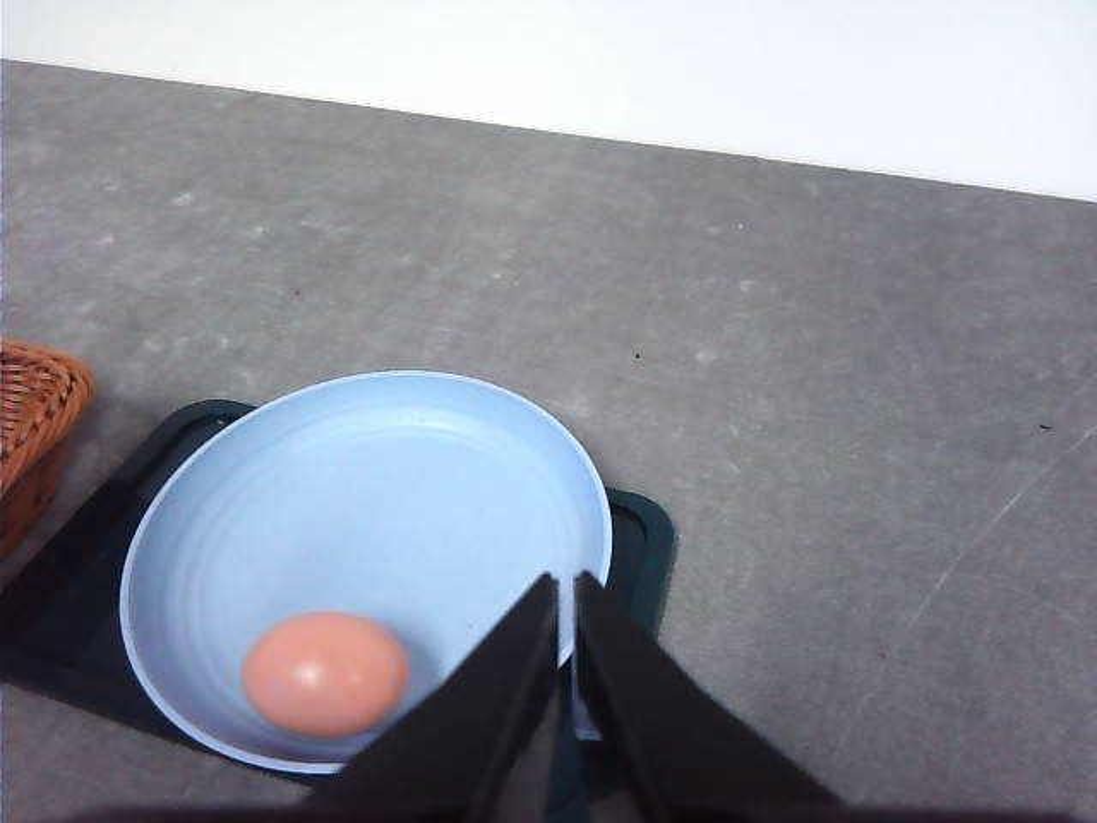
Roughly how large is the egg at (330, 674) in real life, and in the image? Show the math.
Actual size ≈ 5.9 cm
Edges: (242, 674), (407, 674)
Size in pixels = 407 - 242 = 165 px
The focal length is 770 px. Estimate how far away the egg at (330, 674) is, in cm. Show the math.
Distance from the camera = focal length · actual size / size in pixels = 770 · 5.9 / 165 = 27.5 cm
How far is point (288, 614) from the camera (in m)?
0.329
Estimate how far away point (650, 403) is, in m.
0.439
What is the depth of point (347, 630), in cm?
28.8
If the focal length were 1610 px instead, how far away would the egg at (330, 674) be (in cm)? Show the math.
Distance from the camera = focal length · actual size / size in pixels = 1610 · 5.9 / 165 = 57.6 cm
